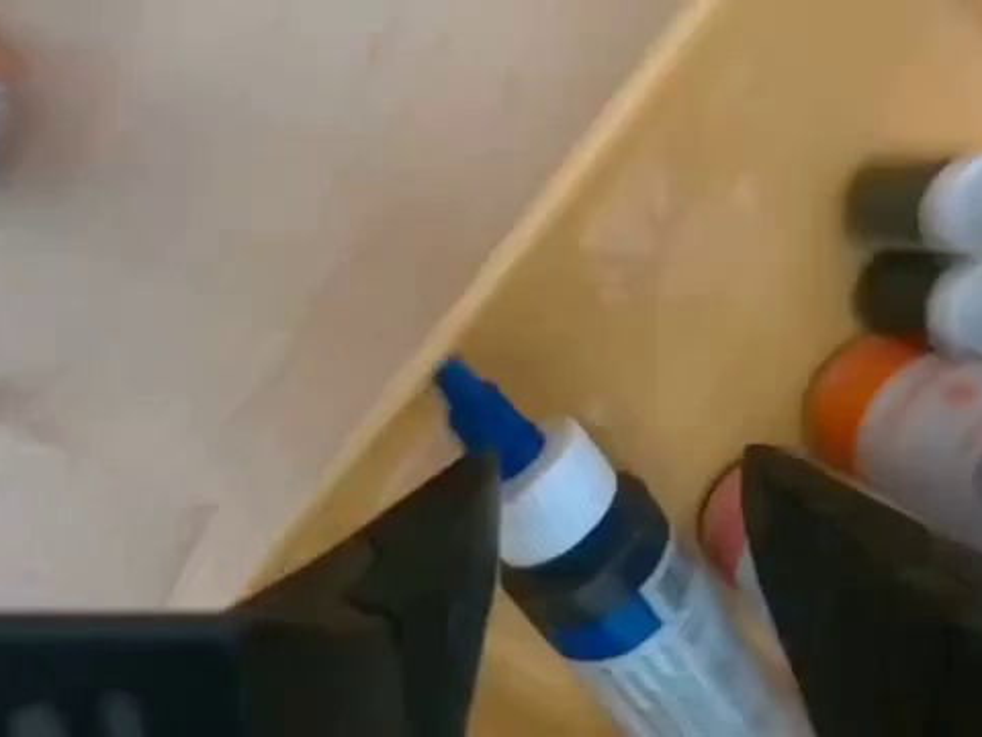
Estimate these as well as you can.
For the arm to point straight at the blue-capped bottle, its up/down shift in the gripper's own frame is 2.0 centimetres down.
